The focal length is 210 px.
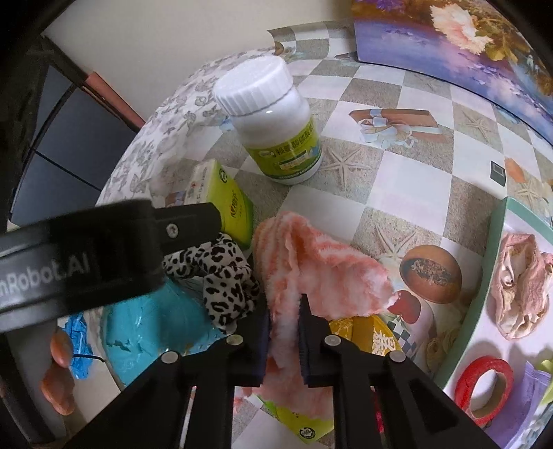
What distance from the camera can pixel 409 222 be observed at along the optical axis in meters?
0.14

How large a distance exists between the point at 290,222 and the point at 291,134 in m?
0.06

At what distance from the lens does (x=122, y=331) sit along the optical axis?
0.09m

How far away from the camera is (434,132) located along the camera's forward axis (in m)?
0.14

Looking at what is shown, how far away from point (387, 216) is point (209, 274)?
0.13 m

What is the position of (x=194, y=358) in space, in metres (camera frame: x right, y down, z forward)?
(-0.033, 0.045, 0.069)

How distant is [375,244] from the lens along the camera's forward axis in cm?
14.3

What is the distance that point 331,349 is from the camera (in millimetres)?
71

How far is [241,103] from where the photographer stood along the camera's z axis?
10.0 centimetres

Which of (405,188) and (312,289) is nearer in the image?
(312,289)

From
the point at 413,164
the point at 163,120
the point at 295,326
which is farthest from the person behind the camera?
the point at 163,120

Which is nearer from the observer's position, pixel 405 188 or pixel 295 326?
pixel 295 326

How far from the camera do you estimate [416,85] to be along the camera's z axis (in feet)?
0.55

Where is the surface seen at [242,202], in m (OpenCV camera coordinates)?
(-0.030, -0.033, 0.168)

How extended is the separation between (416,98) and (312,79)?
0.14 m

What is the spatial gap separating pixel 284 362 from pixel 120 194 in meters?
0.41

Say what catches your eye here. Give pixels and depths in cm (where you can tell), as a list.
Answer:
- crumpled pink cloth [518, 283]
- green-rimmed tray [484, 276]
- red tape roll [484, 386]
- purple packet [528, 404]
- fluffy orange-and-white cloth [321, 266]: 11.6 cm

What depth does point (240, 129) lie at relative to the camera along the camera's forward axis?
0.12m
